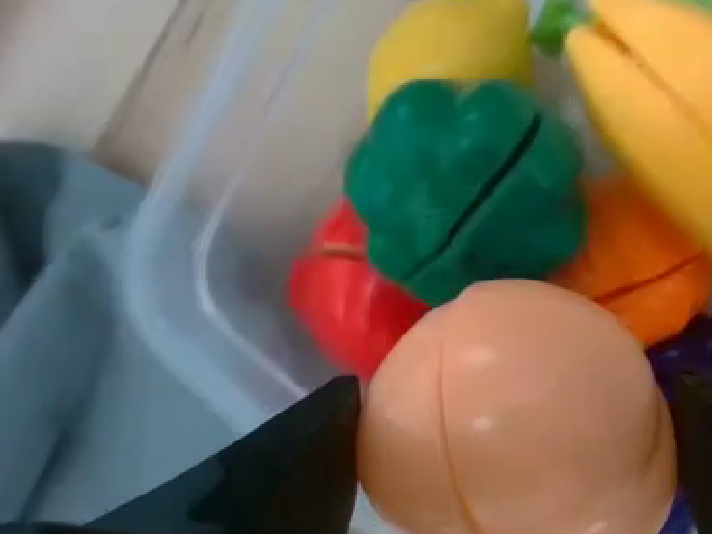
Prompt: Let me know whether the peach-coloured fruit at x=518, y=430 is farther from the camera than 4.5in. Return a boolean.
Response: false

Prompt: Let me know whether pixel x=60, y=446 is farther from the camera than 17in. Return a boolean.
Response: false

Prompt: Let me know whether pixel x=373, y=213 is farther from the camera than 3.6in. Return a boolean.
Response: true

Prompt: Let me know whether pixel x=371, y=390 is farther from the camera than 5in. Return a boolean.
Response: false

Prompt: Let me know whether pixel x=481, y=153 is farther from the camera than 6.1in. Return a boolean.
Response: false

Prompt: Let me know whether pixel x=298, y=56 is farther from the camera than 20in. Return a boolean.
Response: false

